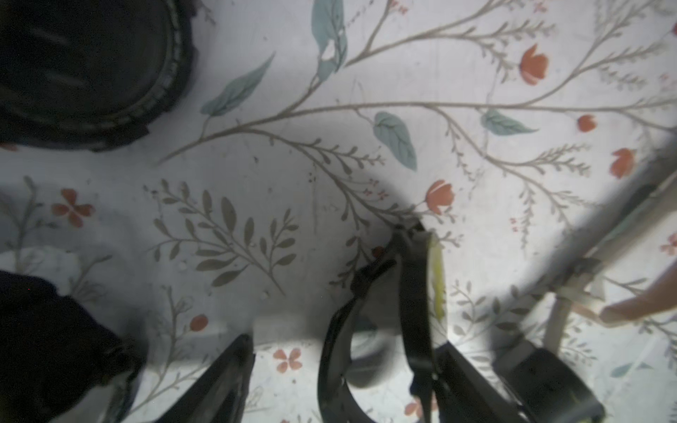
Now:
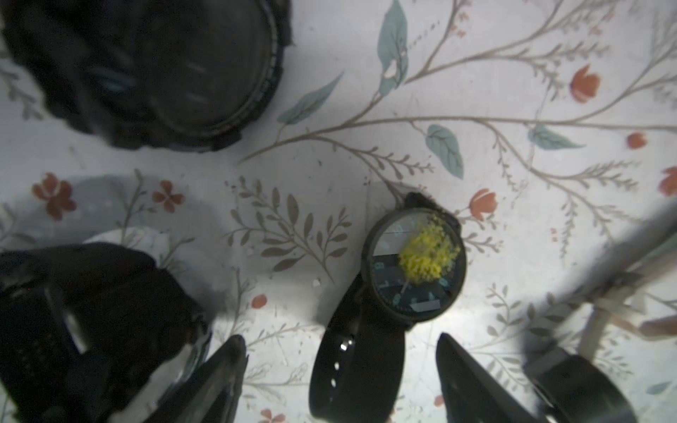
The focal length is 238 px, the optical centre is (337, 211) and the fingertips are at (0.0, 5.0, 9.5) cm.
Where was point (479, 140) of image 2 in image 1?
[430, 128]
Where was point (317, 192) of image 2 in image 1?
[256, 193]
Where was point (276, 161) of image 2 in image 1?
[203, 159]
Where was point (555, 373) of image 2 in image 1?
[523, 369]
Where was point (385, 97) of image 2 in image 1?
[324, 82]
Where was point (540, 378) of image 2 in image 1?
[509, 374]
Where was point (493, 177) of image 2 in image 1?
[448, 167]
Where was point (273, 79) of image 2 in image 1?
[183, 60]
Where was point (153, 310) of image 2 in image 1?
[44, 351]
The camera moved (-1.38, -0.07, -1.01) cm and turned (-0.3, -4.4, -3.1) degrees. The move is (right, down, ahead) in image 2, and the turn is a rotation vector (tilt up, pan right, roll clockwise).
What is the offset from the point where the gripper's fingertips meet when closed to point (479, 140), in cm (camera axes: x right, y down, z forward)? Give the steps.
In image 1: (430, 128)
Lens distortion: small
Without the rotation = (430, 128) rotated by (0.3, 4.4, 3.1) degrees = (457, 130)
Parallax in x = 457 - 479 = -22 px
Pixels from centre = 457 - 337 = 120 px
Depth = (focal length * move right - pixels from centre * move ahead) / parallax = (238 * (-1.38) - 120 * (-1.01)) / (-22) = (-328.44 - (-121.2)) / (-22) = -207.24 / (-22) = 9.4 cm
Right of the camera: about 5.6 cm
Down from the camera: about -2.6 cm
From the fingertips = (right, down, depth) - fingertips = (5.6, -2.6, 9.4) - (0.0, 5.0, 9.5) = (5.6, -7.6, -0.1) cm
Would closing now pinch that exact spot? no
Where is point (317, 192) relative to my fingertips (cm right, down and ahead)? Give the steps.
In image 1: (256, 193)
Lens distortion: small
Without the rotation = (256, 193) rotated by (0.3, 4.4, 3.1) degrees = (277, 188)
Parallax in x = 277 - 317 = -40 px
Pixels from centre = 277 - 337 = -60 px
Depth = (focal length * move right - pixels from centre * move ahead) / parallax = (238 * (-1.38) - (-60) * (-1.01)) / (-40) = (-328.44 - 60.6) / (-40) = -389.04 / (-40) = 9.7 cm
Right of the camera = (x - centre x) * depth / focal length = (317 - 337) * 9.7 / 238 = -0.8 cm
Down from the camera = (y - centre y) * depth / focal length = (192 - 211) * 9.7 / 238 = -0.8 cm
From the fingertips = (right, down, depth) - fingertips = (-0.8, -0.8, 9.7) - (0.0, 5.0, 9.5) = (-0.8, -5.8, 0.2) cm
Would closing now pinch that exact spot? no
